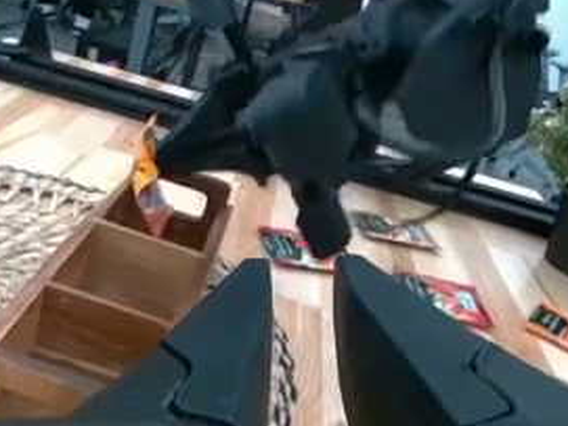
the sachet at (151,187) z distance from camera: 42 cm
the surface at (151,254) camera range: 40 cm
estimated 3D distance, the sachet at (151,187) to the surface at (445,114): 19 cm
